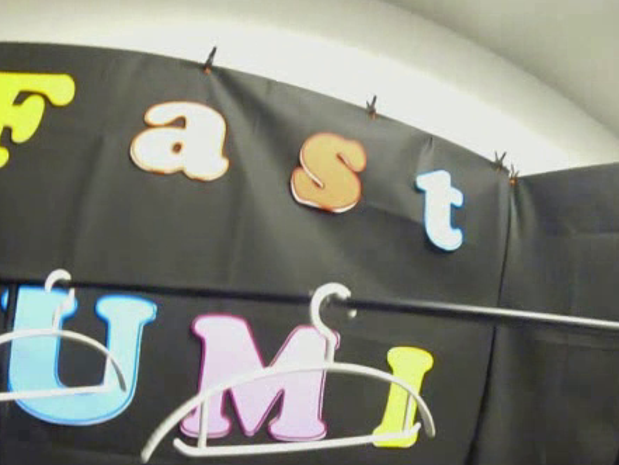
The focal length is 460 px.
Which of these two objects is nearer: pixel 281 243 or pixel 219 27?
pixel 281 243

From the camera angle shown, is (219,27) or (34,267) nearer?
(34,267)

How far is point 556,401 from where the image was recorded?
90.0 centimetres

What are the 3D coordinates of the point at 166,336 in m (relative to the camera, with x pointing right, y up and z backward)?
(-0.293, -0.234, -0.858)

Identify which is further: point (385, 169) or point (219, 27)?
point (219, 27)

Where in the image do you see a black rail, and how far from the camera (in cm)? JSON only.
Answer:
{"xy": [479, 312], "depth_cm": 42.1}

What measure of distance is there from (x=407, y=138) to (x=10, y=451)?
136.8 centimetres

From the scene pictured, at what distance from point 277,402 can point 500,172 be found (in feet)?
3.463

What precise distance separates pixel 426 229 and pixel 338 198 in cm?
24.8

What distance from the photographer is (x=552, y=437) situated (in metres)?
0.864

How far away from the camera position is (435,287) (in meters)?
1.061

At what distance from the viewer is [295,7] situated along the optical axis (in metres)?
1.775

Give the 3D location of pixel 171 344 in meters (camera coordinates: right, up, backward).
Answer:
(-0.282, -0.255, -0.857)

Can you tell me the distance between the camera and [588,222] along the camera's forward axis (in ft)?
3.447

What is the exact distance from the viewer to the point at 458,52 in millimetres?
1895

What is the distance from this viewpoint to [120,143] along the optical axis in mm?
951

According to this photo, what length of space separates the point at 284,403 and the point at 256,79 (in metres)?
0.948

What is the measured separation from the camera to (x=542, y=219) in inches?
42.55
